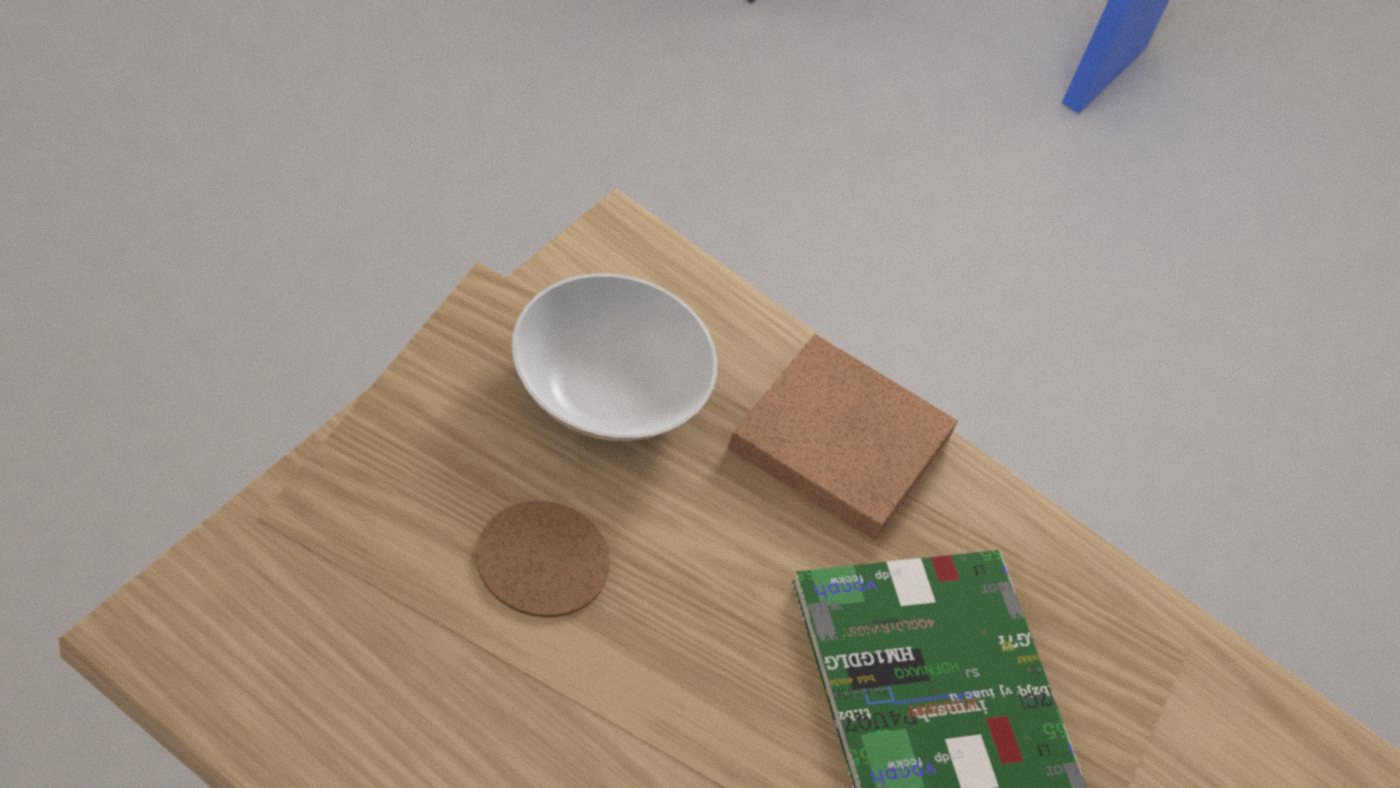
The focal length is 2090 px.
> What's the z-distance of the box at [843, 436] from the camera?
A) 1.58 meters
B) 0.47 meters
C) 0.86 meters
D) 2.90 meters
A
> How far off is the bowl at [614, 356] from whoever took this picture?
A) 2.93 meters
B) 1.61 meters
B
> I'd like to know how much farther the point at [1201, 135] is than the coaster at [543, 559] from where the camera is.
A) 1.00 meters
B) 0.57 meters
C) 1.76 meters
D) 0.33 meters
C
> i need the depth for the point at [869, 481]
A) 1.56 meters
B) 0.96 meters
A
